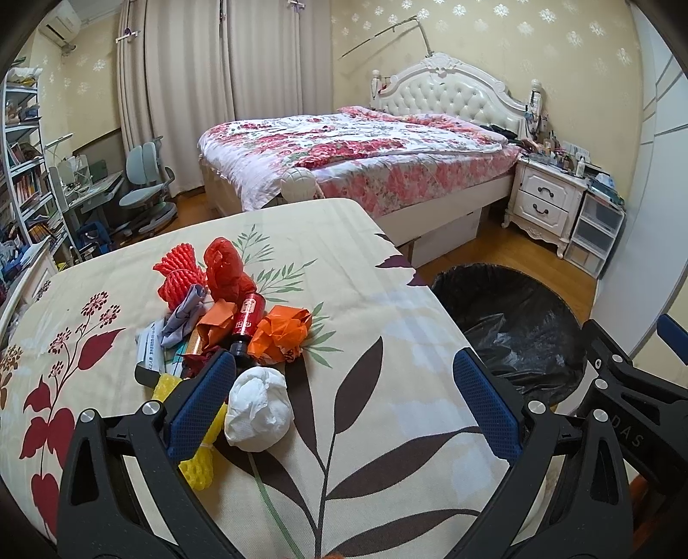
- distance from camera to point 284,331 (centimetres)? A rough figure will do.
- 19 cm
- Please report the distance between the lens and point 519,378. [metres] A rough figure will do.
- 0.33 m
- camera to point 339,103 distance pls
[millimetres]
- 2947 mm
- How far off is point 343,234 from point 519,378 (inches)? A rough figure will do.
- 14 in
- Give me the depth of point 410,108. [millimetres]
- 2284 mm
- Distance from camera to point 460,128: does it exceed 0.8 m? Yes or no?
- yes
